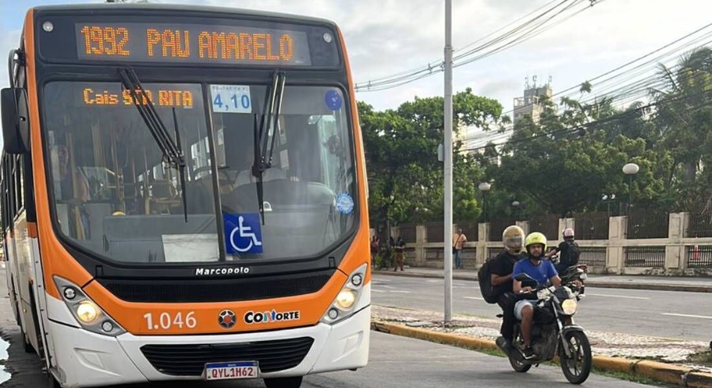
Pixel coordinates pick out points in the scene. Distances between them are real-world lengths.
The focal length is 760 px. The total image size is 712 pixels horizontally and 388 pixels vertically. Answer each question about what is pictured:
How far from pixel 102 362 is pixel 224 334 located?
33.5 inches

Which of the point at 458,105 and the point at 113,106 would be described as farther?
the point at 458,105

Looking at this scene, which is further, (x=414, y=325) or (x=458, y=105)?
(x=458, y=105)

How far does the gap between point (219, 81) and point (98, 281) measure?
1809 mm

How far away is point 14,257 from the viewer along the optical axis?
8.90 meters

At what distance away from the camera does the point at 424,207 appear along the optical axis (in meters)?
40.0

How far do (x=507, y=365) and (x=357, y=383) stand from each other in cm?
213

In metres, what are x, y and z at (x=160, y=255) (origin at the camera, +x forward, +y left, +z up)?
(5.46, 1.41, -0.44)

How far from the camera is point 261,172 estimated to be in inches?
232

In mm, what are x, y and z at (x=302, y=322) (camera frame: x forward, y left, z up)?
(5613, 395, -949)

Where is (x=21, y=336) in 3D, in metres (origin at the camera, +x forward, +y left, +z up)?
(11.59, 5.10, -2.18)

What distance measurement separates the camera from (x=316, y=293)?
568 centimetres

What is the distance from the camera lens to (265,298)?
5.55 metres

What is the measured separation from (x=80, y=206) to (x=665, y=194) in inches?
1490

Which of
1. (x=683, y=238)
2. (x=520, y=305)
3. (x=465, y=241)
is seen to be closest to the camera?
(x=520, y=305)

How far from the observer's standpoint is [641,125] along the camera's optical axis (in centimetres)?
4634

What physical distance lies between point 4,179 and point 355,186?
596cm

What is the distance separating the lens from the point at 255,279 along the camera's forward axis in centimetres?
555

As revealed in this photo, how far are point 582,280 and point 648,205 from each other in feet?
87.9

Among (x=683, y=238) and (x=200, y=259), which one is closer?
(x=200, y=259)

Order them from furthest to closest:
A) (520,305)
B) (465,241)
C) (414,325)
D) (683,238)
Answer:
(465,241)
(683,238)
(414,325)
(520,305)

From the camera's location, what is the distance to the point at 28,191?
19.0ft

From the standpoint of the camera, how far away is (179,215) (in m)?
5.64
